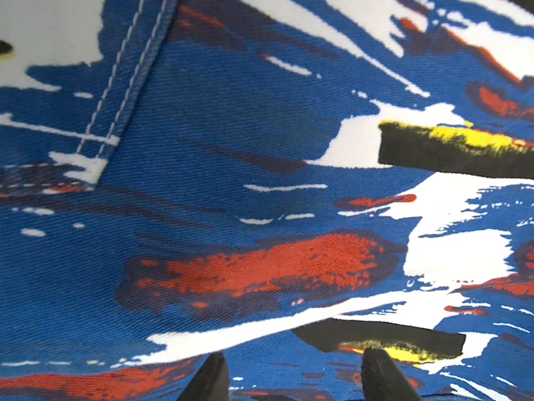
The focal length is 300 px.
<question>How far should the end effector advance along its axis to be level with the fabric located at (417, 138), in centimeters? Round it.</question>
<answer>7 centimeters from the fingertips.</answer>
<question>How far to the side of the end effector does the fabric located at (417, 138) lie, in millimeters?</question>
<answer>That's 55 millimeters right.</answer>
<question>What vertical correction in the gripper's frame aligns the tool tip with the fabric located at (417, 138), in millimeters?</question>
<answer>You'd move 48 millimeters up.</answer>
